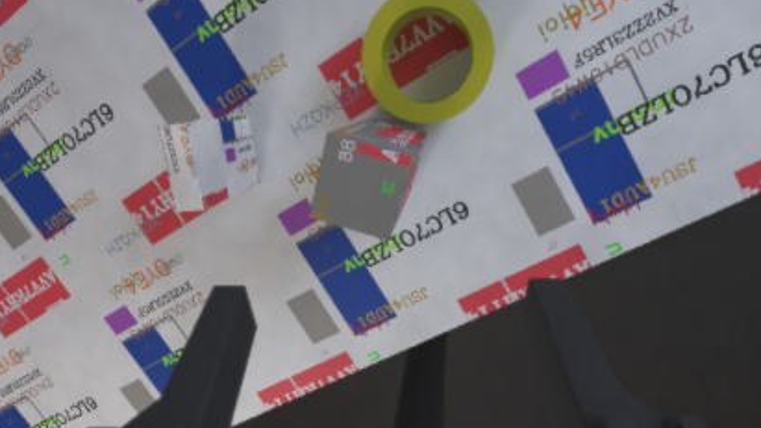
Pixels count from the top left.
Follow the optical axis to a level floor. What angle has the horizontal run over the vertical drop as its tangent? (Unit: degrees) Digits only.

18

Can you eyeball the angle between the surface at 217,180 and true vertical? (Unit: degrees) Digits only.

0

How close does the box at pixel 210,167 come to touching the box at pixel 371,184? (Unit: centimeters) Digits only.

10.7

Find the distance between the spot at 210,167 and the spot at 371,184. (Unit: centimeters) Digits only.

16.9

